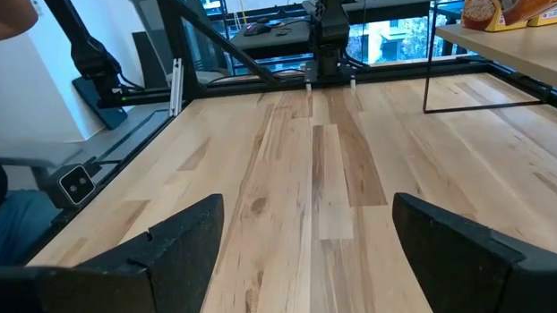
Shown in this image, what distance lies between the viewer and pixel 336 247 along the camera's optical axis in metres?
0.290

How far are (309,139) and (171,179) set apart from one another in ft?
0.760

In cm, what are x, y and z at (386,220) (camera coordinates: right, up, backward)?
(11.7, -6.9, -31.2)

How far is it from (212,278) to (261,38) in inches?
40.24

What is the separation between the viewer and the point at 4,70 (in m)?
2.535

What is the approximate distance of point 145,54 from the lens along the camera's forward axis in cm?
338.4

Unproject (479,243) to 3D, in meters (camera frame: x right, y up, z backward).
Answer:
(0.046, -0.020, -0.065)

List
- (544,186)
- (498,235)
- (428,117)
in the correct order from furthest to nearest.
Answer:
1. (428,117)
2. (544,186)
3. (498,235)

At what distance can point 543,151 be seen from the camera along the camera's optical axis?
0.379 meters

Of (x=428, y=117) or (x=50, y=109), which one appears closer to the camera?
(x=428, y=117)

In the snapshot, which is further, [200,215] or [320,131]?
[320,131]

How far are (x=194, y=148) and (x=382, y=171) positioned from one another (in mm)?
322

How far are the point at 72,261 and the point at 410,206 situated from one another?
1.212 ft

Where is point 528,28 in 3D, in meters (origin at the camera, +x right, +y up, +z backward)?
(0.315, 0.162, -0.356)

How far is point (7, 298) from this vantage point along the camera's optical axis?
0.037 m

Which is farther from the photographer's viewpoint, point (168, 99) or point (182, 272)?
point (168, 99)

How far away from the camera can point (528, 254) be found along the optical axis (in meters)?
0.060

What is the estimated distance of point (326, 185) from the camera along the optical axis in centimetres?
38.0

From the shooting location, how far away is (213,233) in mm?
96

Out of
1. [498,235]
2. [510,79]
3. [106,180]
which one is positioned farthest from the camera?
[510,79]

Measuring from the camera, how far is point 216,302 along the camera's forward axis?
10.06 inches

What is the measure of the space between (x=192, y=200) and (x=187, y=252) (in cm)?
32.8

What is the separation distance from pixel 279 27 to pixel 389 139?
985 millimetres
